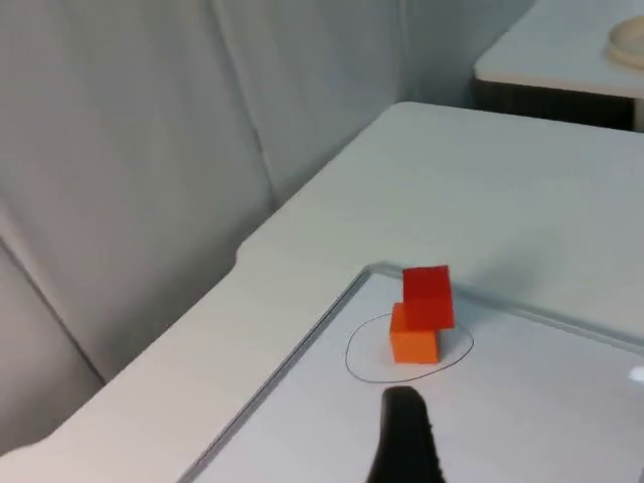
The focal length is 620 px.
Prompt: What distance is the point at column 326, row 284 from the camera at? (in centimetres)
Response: 84.1 cm.

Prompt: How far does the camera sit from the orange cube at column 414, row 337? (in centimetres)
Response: 67.0 cm.

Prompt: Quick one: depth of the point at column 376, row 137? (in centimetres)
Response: 111.5 cm.

